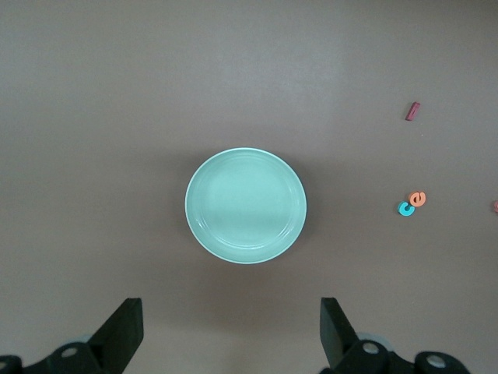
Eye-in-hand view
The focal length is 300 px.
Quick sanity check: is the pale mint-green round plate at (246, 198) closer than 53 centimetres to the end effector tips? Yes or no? Yes.
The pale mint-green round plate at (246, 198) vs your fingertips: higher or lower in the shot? Higher.
